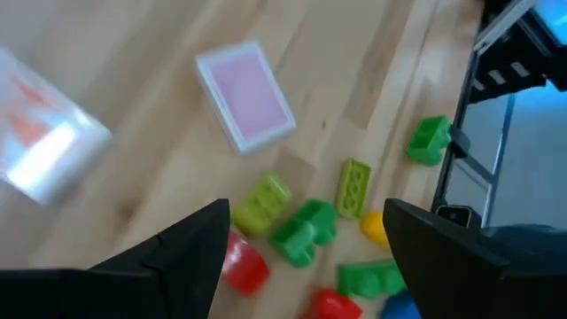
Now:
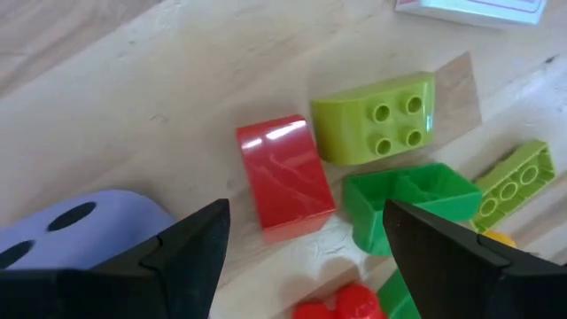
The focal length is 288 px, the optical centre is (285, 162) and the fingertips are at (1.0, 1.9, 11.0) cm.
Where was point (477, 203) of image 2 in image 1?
[334, 207]
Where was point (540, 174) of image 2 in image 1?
[364, 170]
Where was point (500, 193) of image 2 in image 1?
[352, 192]
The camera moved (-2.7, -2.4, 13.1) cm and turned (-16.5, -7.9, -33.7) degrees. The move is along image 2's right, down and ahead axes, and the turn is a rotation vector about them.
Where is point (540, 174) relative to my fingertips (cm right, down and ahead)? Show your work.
Match in image 1: (364, 170)
Lens distortion: small
With the camera's turn undone = (364, 170) rotated by (16.5, 7.9, 33.7) degrees = (413, 146)
Shift in x = 413 - 540 = -127 px
Pixels from centre = 413 - 285 = 128 px
Depth = (focal length * move right - pixels from centre * move ahead) / shift = (288 * (-2.7) - 128 * 13.1) / (-127) = (-777.6 - 1676.8) / (-127) = -2454.4 / (-127) = 19.3 cm
Right of the camera: about 17.4 cm
Down from the camera: about 0.8 cm
Offset = (right, down, depth) - fingertips = (17.4, 0.8, 19.3) - (1.0, 1.9, 11.0) = (16.4, -1.1, 8.3) cm
Between the fingers? no
